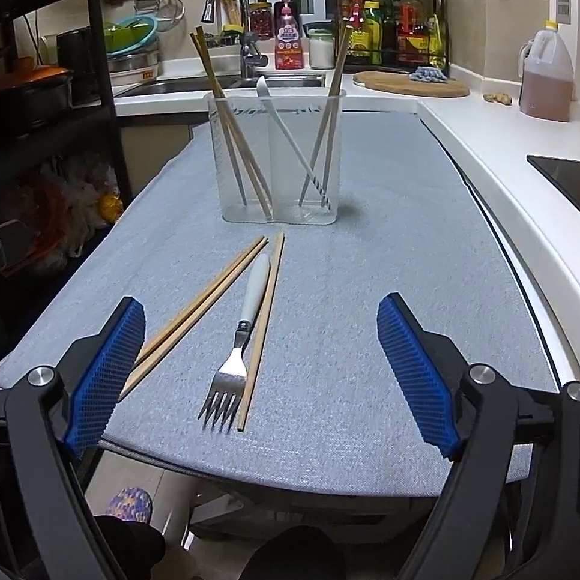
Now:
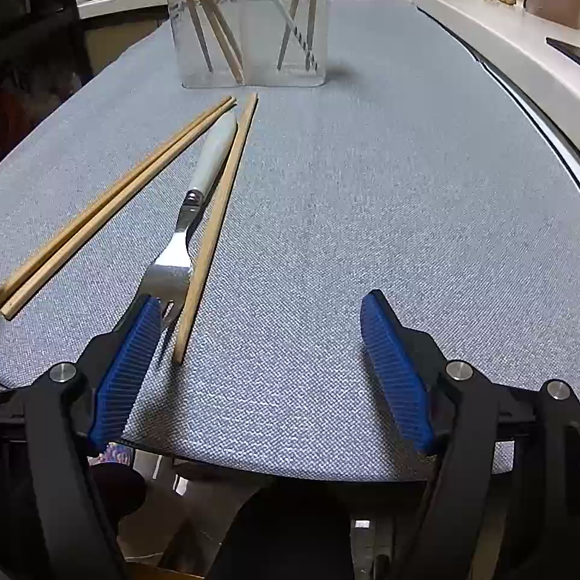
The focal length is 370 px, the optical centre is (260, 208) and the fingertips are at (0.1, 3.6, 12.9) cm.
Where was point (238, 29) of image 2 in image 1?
[269, 176]
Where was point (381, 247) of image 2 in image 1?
[366, 360]
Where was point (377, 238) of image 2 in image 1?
[364, 354]
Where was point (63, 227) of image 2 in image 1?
[150, 339]
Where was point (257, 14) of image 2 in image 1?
[283, 157]
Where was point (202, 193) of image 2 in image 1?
[249, 322]
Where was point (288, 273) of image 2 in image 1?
[306, 378]
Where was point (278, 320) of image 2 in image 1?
[300, 406]
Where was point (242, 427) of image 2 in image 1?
[279, 464]
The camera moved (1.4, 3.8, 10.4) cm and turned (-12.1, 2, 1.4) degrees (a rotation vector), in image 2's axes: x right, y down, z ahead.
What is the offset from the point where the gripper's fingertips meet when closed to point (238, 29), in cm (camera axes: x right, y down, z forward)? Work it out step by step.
Match in image 1: (269, 176)
Lens distortion: too large to triangulate
Depth by eye: about 30.4 cm
Right of the camera: about -2.0 cm
Down from the camera: about -16.1 cm
From the fingertips = (right, down, depth) - fingertips = (-2.0, -16.1, 30.4) - (0.1, 3.6, 12.9) = (-2.1, -19.7, 17.5) cm
Would closing now pinch that exact spot? no
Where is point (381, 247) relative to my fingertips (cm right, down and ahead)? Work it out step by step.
Match in image 1: (366, 360)
Lens distortion: too large to triangulate
Depth by eye: about 17.2 cm
Right of the camera: about 5.9 cm
Down from the camera: about 1.9 cm
From the fingertips = (right, down, depth) - fingertips = (5.9, 1.9, 17.2) - (0.1, 3.6, 12.9) = (5.8, -1.7, 4.3) cm
Would closing now pinch that exact spot? no
